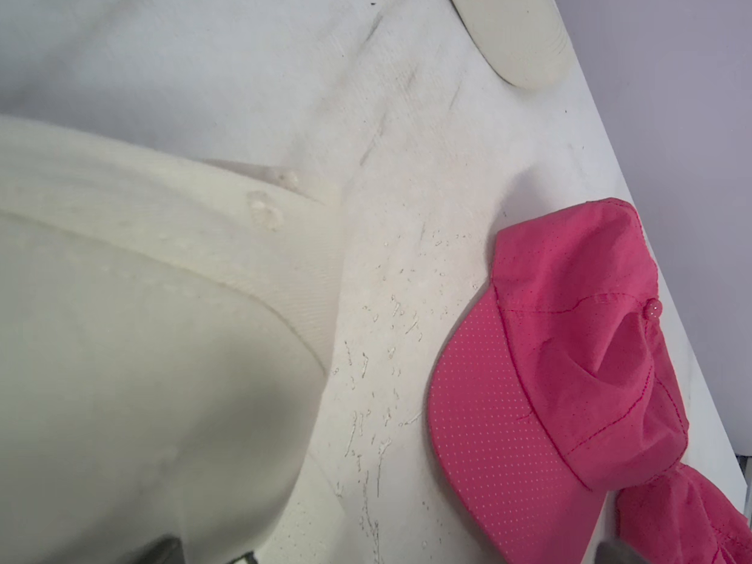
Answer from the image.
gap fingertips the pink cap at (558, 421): 7.1 inches
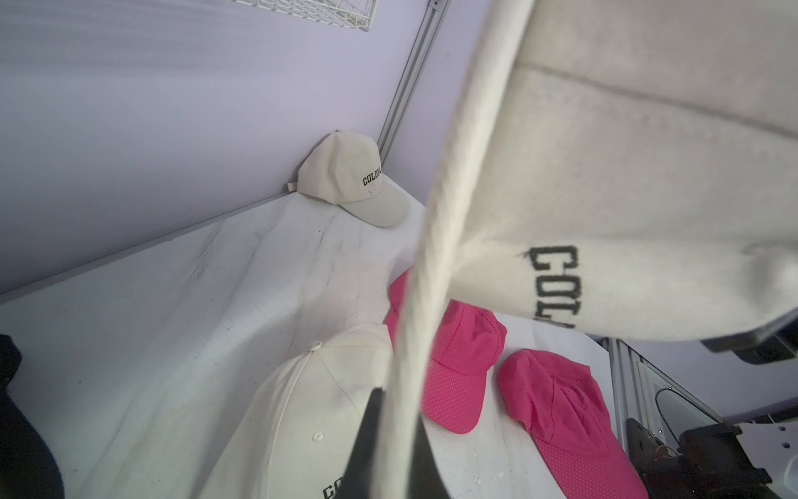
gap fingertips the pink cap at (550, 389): 17.4 inches
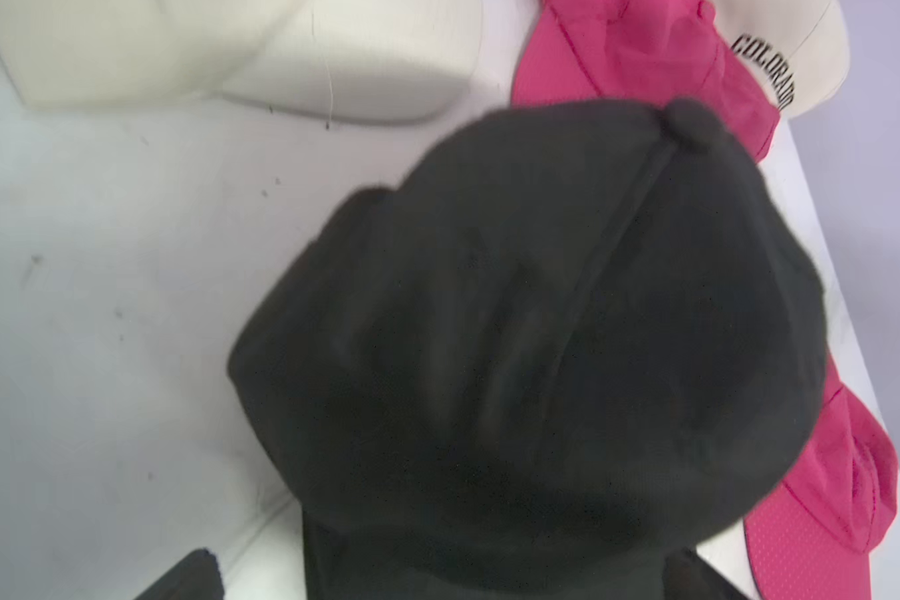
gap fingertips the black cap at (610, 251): 2.9 inches
